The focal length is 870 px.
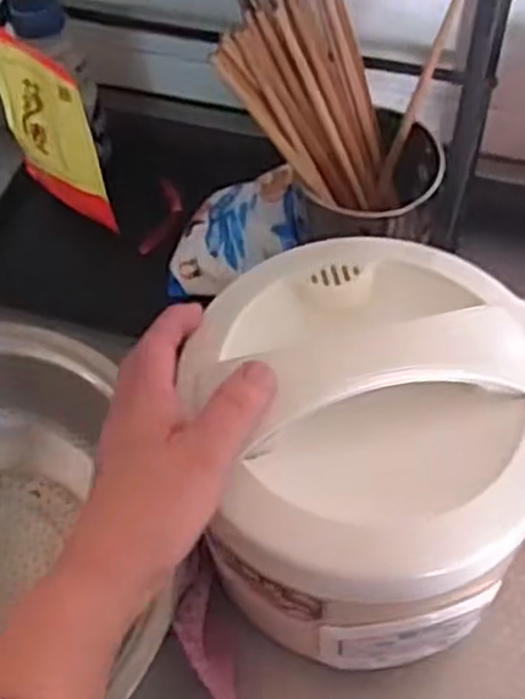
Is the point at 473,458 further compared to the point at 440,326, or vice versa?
the point at 440,326

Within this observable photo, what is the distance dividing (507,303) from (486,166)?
0.939ft

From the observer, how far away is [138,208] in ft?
2.744

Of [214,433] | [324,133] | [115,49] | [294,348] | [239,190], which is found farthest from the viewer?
[115,49]

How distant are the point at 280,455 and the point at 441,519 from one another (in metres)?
0.086

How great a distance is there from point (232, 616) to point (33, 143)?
16.45 inches

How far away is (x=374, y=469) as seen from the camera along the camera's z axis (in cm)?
43.1

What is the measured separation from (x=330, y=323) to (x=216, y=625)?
0.222 m

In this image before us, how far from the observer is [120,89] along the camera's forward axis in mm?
801

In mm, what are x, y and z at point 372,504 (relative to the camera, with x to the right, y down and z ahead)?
(54, 76, 427)

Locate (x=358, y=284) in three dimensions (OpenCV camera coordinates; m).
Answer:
(0.053, -0.036, 0.483)

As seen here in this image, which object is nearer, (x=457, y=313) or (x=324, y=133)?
(x=457, y=313)

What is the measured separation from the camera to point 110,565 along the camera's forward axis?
1.242 ft

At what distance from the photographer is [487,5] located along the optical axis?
1.408 ft

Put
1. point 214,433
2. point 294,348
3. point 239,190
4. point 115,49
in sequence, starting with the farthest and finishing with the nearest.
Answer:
1. point 115,49
2. point 239,190
3. point 294,348
4. point 214,433

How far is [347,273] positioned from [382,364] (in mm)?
58

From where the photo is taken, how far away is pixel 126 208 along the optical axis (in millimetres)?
833

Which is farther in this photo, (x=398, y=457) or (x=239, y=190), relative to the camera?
(x=239, y=190)

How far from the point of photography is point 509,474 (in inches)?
16.82

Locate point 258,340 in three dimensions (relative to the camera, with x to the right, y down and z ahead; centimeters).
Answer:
(-0.2, -0.5, 46.3)

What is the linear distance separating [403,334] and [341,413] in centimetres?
6.5

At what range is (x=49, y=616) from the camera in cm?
36.8

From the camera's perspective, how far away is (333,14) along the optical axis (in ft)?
1.811
